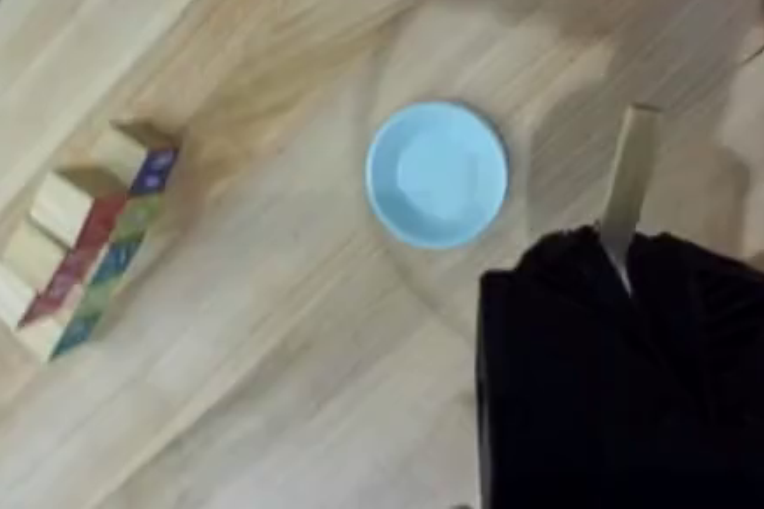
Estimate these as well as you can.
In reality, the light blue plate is 8 cm wide.
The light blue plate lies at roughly 36 cm from the camera.
